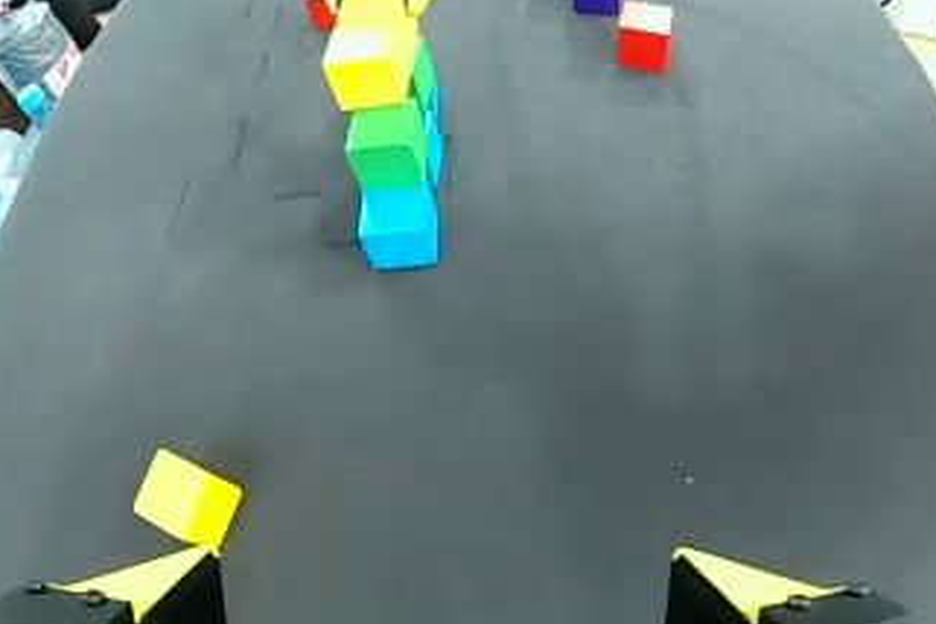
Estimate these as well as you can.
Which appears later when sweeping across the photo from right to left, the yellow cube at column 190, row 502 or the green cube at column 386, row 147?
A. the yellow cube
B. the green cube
A
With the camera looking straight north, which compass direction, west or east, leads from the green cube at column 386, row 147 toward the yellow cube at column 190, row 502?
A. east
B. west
B
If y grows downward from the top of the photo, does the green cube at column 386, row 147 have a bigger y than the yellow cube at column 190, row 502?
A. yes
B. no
B
